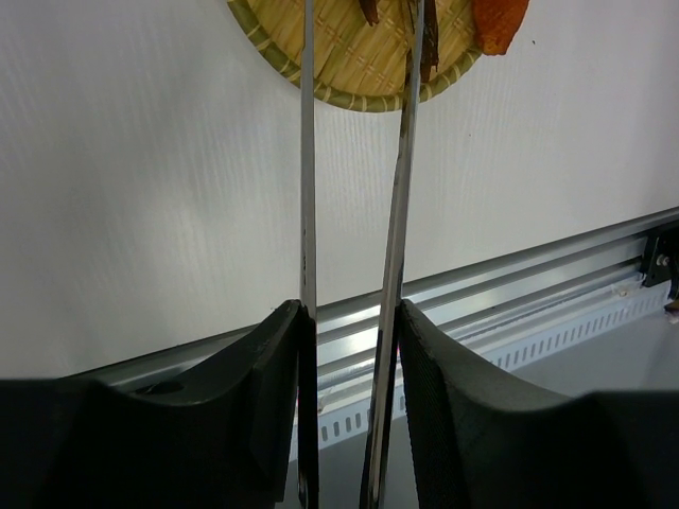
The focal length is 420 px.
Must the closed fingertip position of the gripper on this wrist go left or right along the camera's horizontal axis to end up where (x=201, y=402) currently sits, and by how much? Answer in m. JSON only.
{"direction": "left", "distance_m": 0.020}

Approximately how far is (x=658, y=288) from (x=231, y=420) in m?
0.562

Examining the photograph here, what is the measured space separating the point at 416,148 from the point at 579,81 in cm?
14.9

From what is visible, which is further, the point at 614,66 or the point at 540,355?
the point at 540,355

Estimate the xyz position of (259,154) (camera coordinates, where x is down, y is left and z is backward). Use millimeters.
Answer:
(-59, 50, -242)

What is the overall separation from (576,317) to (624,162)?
16.2cm

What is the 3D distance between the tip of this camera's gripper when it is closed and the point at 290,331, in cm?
3.7

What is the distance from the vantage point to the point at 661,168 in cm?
39.6

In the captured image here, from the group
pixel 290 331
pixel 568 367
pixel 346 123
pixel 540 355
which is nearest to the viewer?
pixel 290 331

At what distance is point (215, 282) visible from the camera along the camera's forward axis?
262 mm

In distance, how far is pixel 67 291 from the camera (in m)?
0.229

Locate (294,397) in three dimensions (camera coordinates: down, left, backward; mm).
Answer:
(42, 15, -122)

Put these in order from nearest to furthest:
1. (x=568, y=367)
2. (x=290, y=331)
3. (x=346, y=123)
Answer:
(x=290, y=331) < (x=346, y=123) < (x=568, y=367)

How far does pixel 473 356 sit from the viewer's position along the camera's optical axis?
0.304 ft

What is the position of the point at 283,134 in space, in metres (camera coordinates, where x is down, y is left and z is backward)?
(-0.071, 0.036, -0.242)

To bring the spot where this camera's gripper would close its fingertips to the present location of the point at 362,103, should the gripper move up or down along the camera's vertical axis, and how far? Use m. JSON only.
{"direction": "up", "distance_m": 0.104}

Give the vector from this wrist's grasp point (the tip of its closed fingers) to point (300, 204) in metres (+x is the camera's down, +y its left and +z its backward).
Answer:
(-0.052, 0.029, -0.114)

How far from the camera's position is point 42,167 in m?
0.202

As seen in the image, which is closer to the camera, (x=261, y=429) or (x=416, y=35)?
(x=261, y=429)

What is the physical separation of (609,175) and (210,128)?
1.129 feet

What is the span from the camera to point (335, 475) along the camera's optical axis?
38.3 cm

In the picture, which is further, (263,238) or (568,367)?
(568,367)

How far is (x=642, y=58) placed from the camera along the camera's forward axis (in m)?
0.331

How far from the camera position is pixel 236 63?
0.715 feet

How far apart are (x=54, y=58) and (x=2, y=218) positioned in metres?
0.083

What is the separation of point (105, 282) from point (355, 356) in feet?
0.609

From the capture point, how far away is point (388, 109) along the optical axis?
0.239 metres
